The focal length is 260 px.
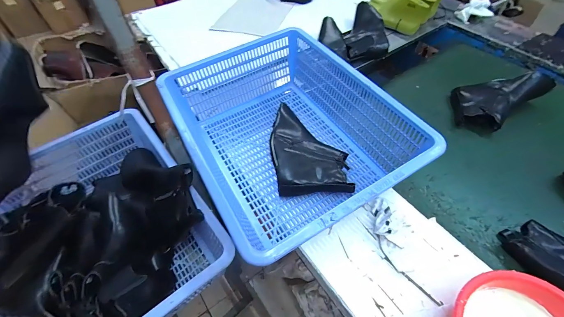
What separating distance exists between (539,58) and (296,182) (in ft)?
3.044

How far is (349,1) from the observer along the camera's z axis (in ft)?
3.415

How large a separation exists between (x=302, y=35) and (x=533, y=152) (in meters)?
0.747

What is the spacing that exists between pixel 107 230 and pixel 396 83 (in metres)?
0.886

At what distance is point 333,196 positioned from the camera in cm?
54.4

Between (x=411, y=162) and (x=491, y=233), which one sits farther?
(x=491, y=233)

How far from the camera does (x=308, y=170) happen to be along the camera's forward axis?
21.31 inches

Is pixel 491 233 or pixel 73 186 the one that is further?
pixel 491 233

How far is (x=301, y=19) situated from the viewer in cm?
97.6

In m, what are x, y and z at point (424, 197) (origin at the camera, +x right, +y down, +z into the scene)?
(0.321, 0.087, 0.589)

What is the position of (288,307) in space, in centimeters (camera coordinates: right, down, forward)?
(2.8, 62.2, 109.2)

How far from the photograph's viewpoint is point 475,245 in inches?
20.33

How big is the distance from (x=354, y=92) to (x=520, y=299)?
0.440 meters

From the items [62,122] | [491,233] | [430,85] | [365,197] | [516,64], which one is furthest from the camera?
[62,122]

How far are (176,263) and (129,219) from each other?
135 mm

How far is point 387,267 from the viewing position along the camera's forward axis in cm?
46.0

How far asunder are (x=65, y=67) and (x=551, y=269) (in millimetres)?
1765

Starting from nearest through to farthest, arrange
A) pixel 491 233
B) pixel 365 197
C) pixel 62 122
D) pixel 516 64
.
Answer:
pixel 365 197
pixel 491 233
pixel 516 64
pixel 62 122

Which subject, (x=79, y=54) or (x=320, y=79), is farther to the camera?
(x=79, y=54)

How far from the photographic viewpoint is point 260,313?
3.529ft

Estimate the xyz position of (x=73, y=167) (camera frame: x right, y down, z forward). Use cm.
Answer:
(-49.1, 2.1, 61.7)

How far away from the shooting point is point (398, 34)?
959 millimetres

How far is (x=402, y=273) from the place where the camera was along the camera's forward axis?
0.450 metres
